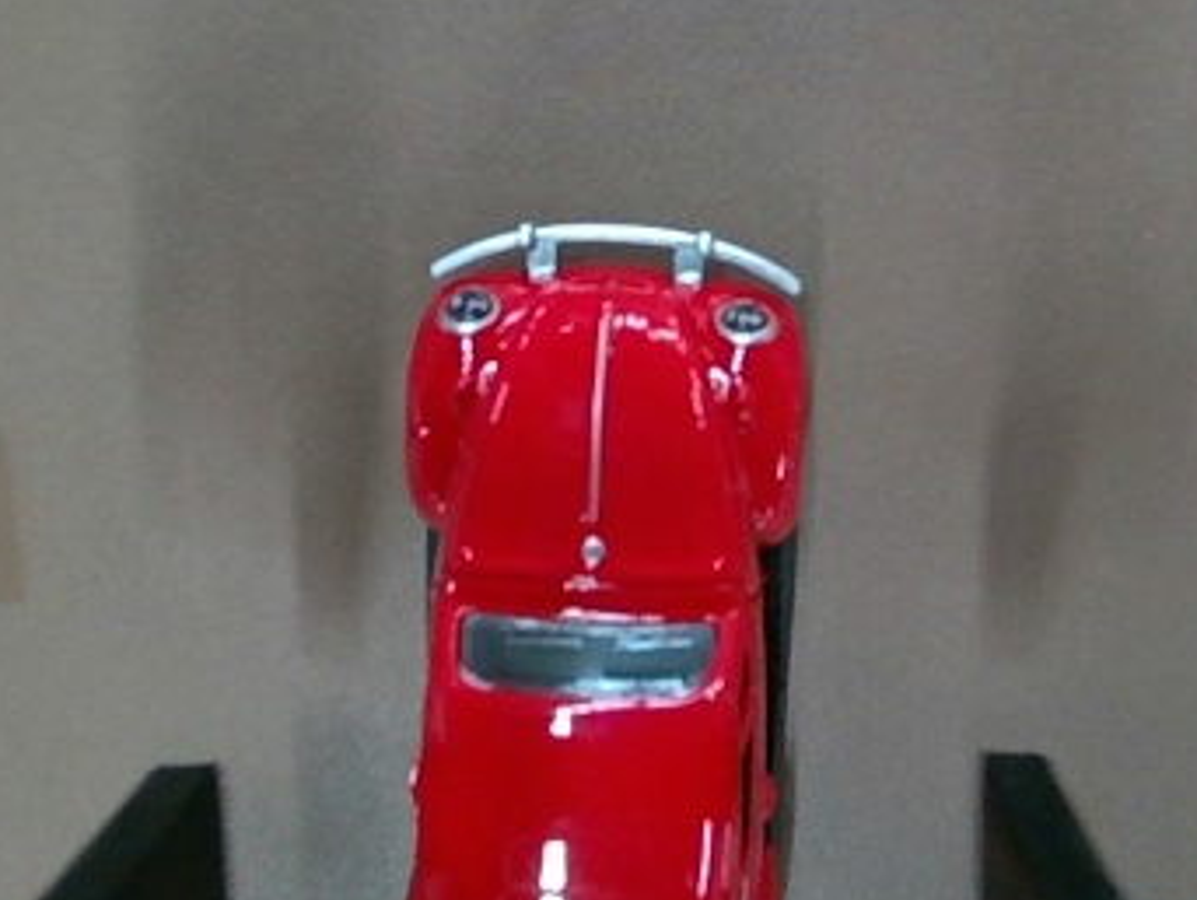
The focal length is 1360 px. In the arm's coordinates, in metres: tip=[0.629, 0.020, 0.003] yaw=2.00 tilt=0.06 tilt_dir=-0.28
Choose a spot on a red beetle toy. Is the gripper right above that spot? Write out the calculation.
Red beetle toy: at (593, 702)
Spot straight below the gripper: (608, 794)
Offset right in the image ≈ 0.001 m
Offset up in the image ≈ 0.022 m
Image right, in the arm's axes = (cos(yaw), sin(yaw)) = (cos(2.00), sin(2.00)) = (-0.416, 0.909)
Image up, in the arm's axes = (-sin(yaw), cos(yaw)) = (-0.909, -0.416)
Move = offset right * image right + offset up * image up = 0.001 * (-0.416, 0.909) + 0.022 * (-0.909, -0.416) = (-0.020, -0.008) m
New position = tip + move = (0.629, 0.020) + (-0.020, -0.008) = (0.609, 0.012) m
Length of the move = sqrt((-0.020)^2 + (-0.008)^2) = 0.022 m
Lined up (within 0.02 m)? 0.022 >= 0.02, so no
